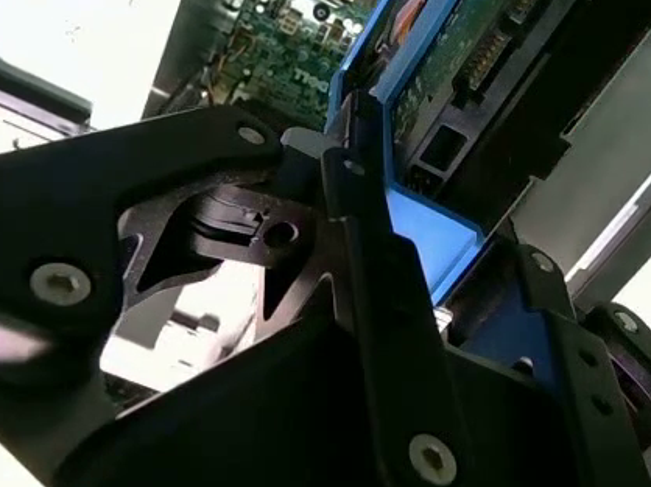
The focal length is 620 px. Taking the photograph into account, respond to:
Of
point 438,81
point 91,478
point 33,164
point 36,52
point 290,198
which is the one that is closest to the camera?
point 91,478

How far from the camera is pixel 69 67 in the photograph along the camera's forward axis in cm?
29.4

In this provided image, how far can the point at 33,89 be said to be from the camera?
300 millimetres

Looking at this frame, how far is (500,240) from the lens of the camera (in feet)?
0.441

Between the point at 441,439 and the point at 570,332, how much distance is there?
0.041 metres

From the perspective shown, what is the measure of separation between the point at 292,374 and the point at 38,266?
3.2 cm

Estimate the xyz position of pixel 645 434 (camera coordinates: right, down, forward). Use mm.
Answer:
(56, 33, 105)

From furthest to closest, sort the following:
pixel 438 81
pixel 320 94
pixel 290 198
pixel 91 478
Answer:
pixel 320 94 → pixel 438 81 → pixel 290 198 → pixel 91 478

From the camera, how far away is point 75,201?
81 millimetres

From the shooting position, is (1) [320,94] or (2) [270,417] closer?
(2) [270,417]

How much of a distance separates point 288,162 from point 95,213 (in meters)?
0.043

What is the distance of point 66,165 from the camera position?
0.085m

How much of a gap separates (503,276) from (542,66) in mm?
44

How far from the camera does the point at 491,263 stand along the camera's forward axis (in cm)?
13.2

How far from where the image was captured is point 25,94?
0.299 metres

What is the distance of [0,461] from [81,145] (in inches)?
1.68

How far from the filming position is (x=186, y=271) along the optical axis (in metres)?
0.106

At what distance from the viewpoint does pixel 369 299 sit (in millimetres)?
84

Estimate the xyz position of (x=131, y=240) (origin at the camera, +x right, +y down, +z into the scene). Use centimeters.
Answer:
(-2.8, -0.1, 9.2)

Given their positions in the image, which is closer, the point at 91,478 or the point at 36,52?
the point at 91,478

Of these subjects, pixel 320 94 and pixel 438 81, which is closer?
pixel 438 81

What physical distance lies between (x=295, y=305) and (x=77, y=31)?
0.771ft

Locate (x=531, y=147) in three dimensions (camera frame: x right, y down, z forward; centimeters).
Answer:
(4.4, -2.1, 12.7)
